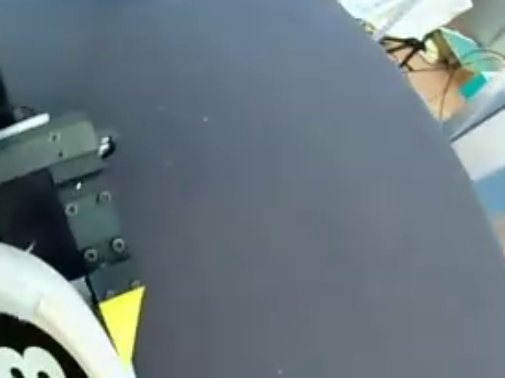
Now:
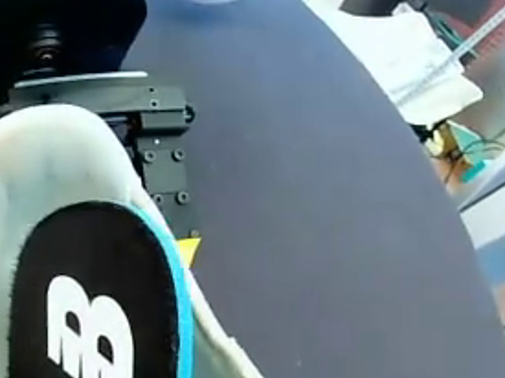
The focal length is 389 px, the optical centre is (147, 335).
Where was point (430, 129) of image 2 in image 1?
[421, 40]
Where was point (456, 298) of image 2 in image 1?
[457, 260]
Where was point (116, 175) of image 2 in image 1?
[10, 298]
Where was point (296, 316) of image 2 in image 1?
[272, 322]
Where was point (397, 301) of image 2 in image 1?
[388, 280]
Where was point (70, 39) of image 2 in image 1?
out of view
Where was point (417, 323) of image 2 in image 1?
[413, 300]
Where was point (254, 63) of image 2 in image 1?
[201, 24]
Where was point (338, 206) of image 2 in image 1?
[314, 181]
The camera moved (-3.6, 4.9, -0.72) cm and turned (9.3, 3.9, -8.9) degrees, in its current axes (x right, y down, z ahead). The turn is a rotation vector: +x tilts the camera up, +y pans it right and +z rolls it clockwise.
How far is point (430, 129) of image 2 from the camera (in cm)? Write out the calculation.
Match in image 1: (421, 40)
Lens distortion: too large to triangulate
Depth by eye ≈ 88.6 cm
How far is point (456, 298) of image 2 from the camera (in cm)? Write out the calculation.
Match in image 1: (457, 260)
Lens distortion: too large to triangulate
Depth by eye ≈ 25.6 cm
